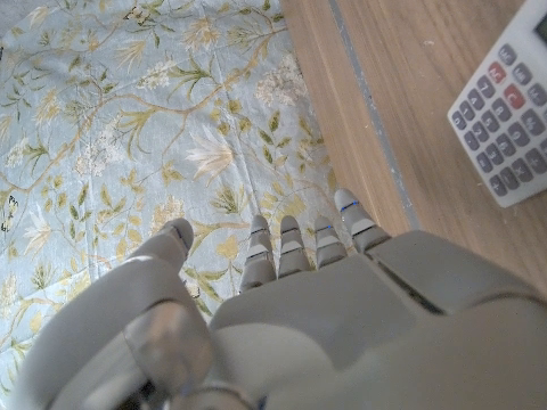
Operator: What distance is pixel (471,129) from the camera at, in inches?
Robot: 5.4 inches
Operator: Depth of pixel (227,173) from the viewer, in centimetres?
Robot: 50.0 centimetres
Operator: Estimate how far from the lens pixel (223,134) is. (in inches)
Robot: 20.7 inches
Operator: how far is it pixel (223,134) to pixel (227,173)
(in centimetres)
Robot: 8.2 centimetres
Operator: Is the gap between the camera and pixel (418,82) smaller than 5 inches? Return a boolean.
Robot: False
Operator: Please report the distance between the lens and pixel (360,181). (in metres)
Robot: 0.364 metres
